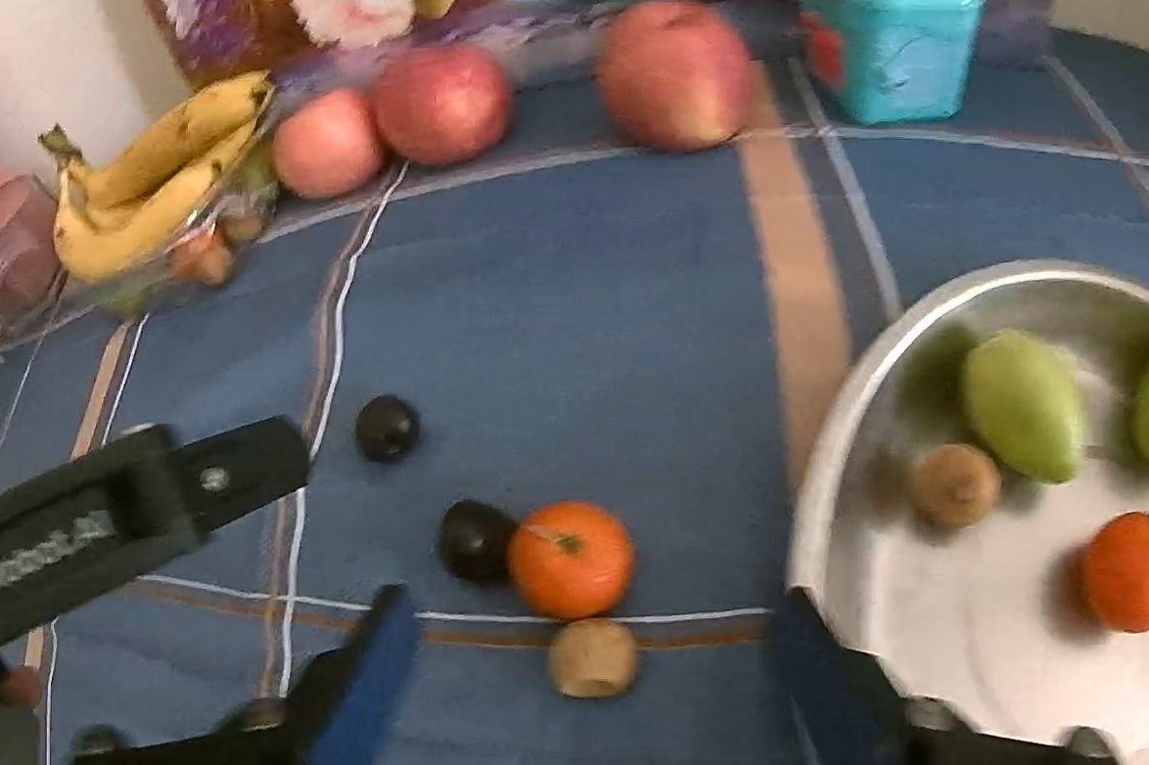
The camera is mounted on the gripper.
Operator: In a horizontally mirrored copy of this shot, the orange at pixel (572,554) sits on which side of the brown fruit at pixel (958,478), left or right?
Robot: Right
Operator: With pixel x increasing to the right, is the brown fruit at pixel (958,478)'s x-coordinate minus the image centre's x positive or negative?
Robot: Positive
